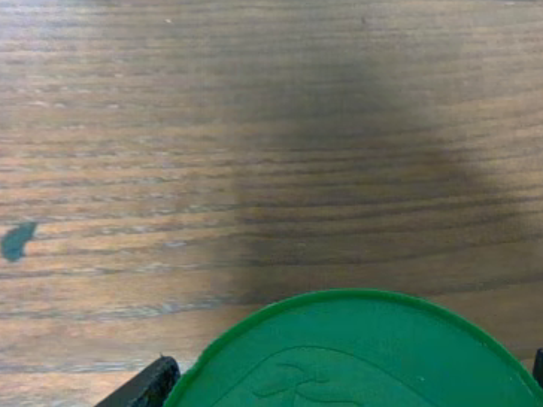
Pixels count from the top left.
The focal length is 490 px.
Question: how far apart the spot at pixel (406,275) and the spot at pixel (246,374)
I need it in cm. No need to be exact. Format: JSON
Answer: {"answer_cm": 13}

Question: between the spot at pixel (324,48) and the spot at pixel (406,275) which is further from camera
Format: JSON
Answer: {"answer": "spot at pixel (324,48)"}

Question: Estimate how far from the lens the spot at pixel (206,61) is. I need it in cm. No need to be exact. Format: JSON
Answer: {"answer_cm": 22}

